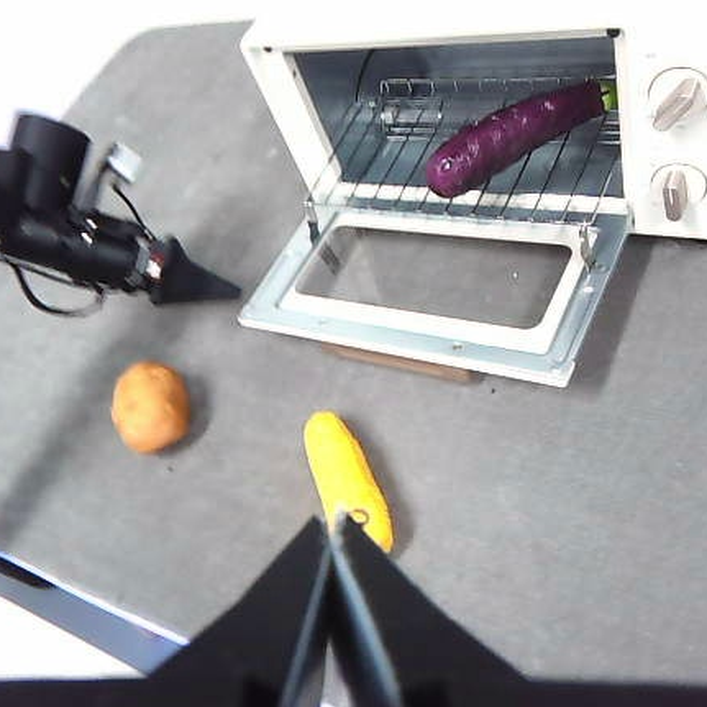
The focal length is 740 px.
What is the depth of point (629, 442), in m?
0.507
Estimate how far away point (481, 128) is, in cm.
55.2
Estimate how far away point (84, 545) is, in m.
0.620
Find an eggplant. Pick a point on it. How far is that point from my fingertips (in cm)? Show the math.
Where the fingertips would meet: pixel (333, 533), depth ≈ 13.4 cm
Eggplant: pixel (517, 135), depth ≈ 55.2 cm
Ahead = object depth - fingertip depth = 55.2 - 13.4 = 41.8 cm
Right of the fingertips ≈ 13.6 cm
Down from the fingertips ≈ -21.6 cm
Distance = sqrt(ahead^2 + right^2 + down^2) = sqrt(41.8^2 + 13.6^2 + (-21.6)^2) = 49.0 cm
